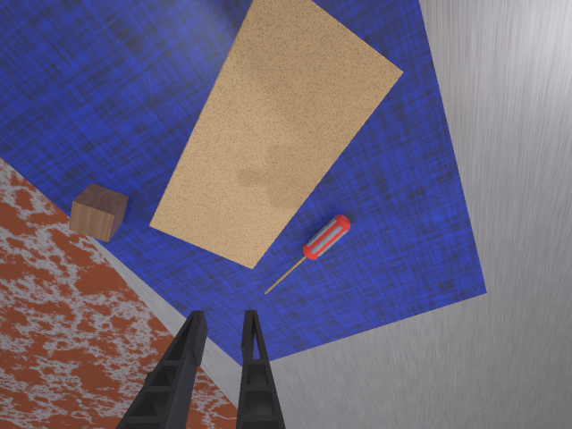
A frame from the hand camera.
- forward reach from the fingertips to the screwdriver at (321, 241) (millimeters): 147
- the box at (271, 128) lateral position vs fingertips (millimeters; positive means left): -16
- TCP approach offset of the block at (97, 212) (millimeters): 132
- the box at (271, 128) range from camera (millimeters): 224
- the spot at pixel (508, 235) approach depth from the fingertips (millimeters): 164
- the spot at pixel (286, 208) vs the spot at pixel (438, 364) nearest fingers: spot at pixel (286, 208)
